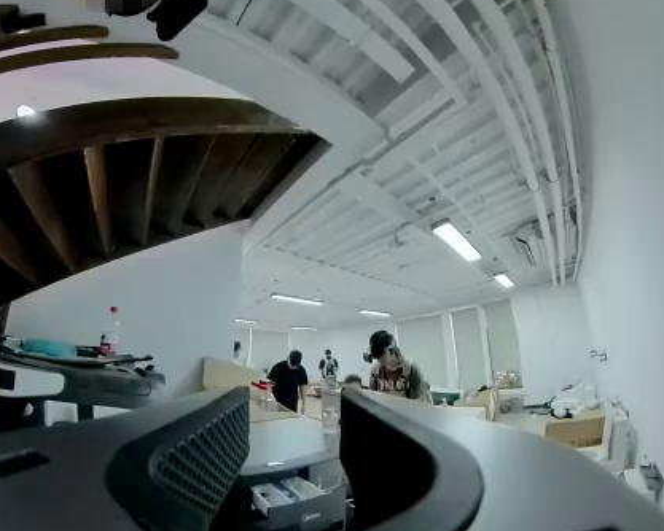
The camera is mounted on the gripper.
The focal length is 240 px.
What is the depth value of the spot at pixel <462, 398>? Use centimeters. 438.9 centimeters
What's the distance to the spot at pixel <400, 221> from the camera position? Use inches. 90.3 inches
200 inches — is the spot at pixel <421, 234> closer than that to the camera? Yes
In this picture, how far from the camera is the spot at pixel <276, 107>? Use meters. 1.099 meters
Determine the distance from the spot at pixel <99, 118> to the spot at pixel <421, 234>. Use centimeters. 264.0 centimeters
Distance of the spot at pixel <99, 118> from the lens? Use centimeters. 51.0 centimeters
